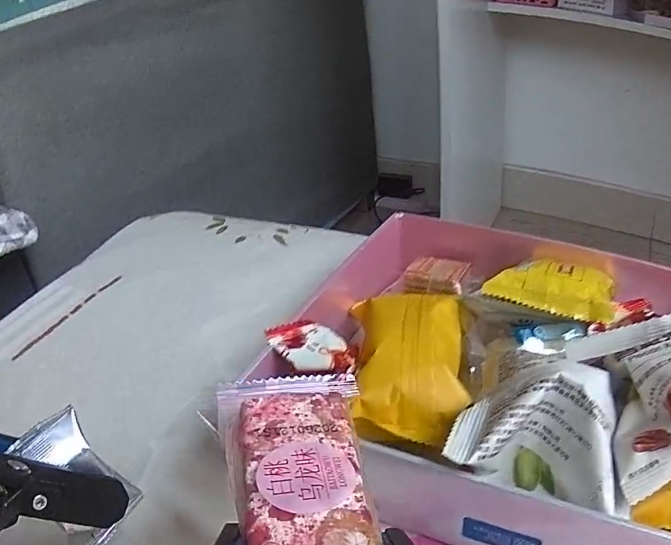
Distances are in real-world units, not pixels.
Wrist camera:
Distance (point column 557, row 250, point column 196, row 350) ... 0.229 m
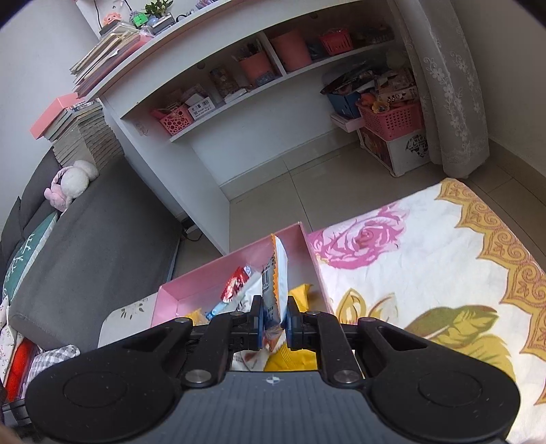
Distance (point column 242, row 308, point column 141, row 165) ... 1.040 m
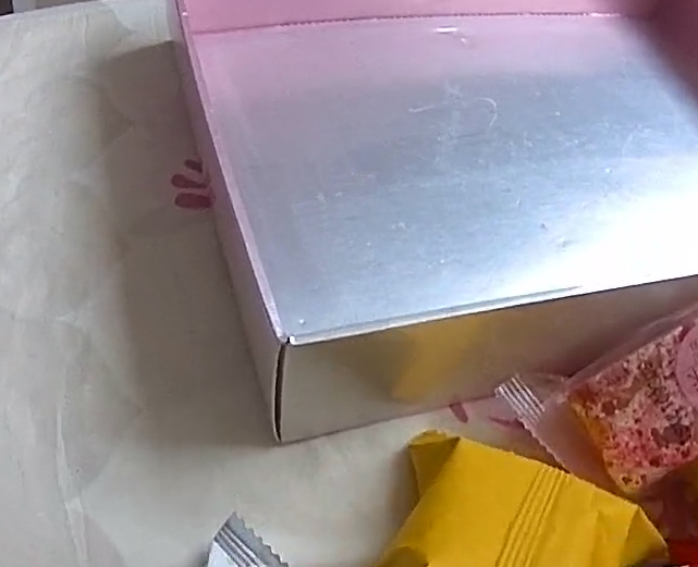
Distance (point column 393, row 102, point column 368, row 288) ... 0.094 m
